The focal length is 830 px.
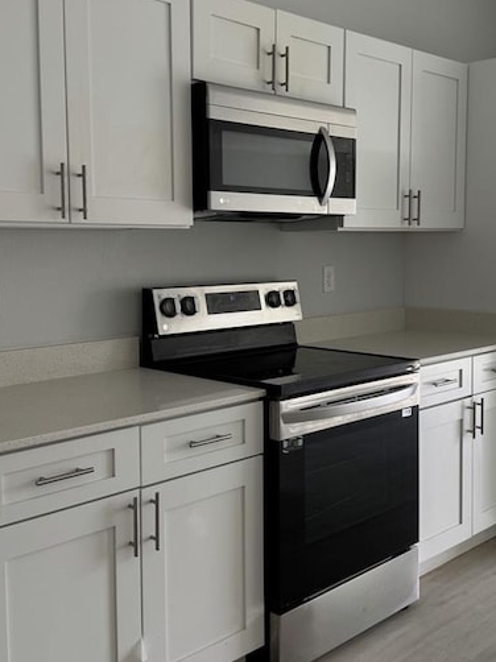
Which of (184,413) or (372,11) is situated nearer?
(184,413)

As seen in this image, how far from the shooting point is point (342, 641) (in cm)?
266

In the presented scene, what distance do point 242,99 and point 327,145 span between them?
41 centimetres

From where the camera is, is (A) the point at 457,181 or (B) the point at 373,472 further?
(A) the point at 457,181

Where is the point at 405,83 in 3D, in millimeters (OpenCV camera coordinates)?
(643, -1010, 3363)

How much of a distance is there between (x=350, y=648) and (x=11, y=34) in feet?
6.87

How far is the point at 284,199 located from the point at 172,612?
1.35 metres

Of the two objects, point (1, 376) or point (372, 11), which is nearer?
point (1, 376)

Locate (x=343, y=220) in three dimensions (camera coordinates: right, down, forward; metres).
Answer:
(0.36, -0.41, 3.09)

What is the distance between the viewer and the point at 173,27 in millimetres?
2469

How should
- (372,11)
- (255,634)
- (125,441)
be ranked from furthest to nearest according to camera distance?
(372,11)
(255,634)
(125,441)

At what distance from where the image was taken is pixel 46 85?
218 centimetres

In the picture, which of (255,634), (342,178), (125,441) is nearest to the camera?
(125,441)

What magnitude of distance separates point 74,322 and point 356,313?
4.88ft

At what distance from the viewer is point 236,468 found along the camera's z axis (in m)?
2.35

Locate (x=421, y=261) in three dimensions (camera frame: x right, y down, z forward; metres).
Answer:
(0.83, -0.33, 3.95)

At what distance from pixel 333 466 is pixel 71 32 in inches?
57.7

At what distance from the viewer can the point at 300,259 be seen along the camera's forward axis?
11.3ft

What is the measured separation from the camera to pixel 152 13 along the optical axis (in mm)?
2414

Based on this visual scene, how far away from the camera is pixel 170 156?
250 cm

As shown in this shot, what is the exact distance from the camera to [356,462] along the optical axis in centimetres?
265

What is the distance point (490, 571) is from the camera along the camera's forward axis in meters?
3.28

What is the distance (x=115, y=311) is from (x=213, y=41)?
931mm
